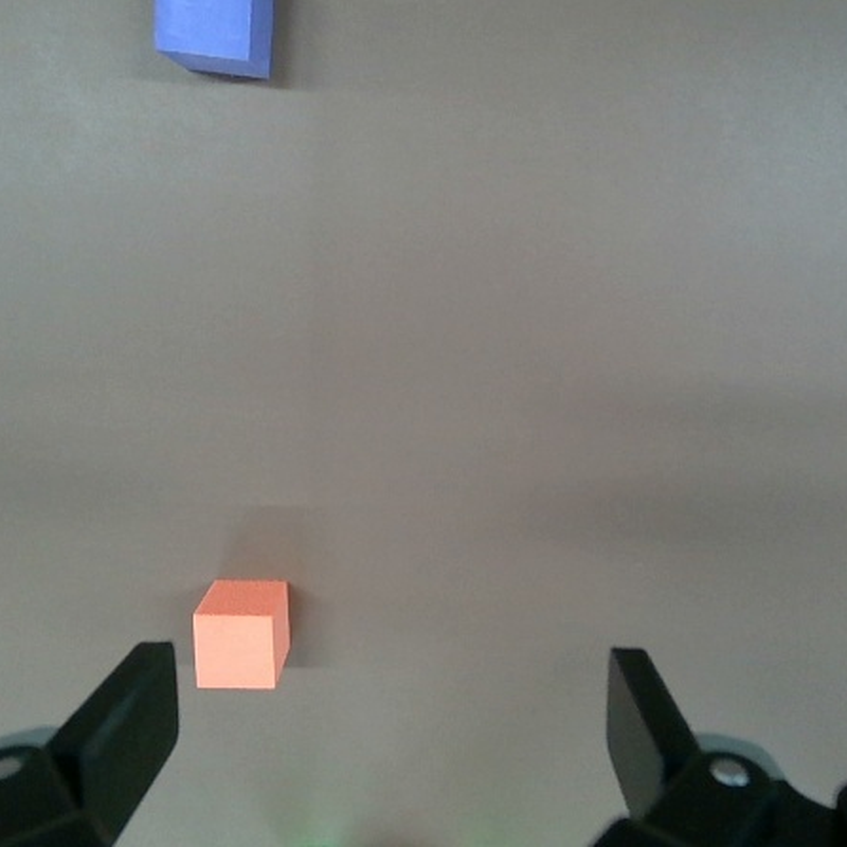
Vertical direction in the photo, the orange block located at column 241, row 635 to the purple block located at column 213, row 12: up.
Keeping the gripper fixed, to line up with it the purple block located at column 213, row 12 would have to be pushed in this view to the right.
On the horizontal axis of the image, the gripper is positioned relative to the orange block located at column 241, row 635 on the right.
